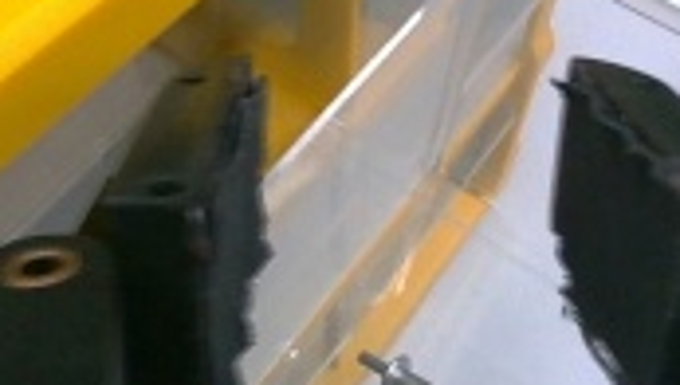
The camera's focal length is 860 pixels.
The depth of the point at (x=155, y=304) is 8.1 cm.
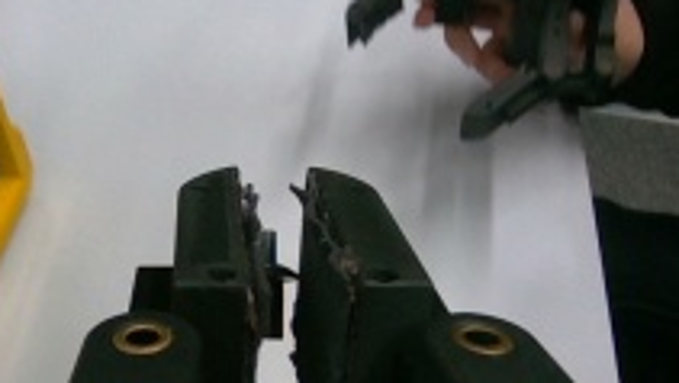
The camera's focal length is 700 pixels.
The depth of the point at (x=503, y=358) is 7.4 cm.
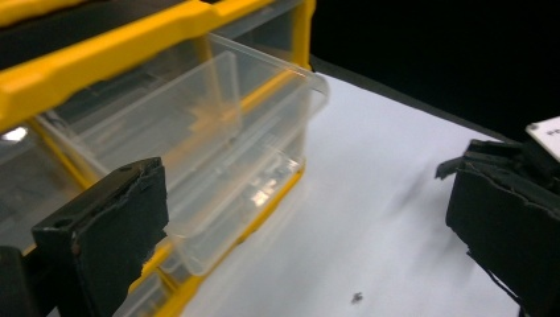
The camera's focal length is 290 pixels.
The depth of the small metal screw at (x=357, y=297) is 35.9 cm.
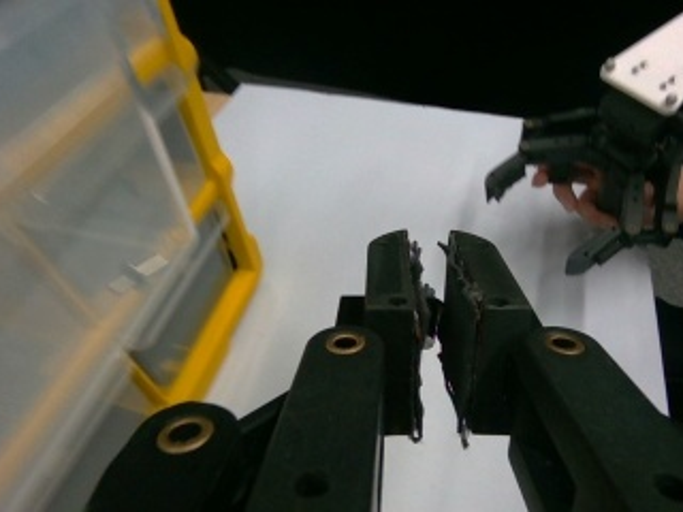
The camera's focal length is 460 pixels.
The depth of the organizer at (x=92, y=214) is 23.3 cm.
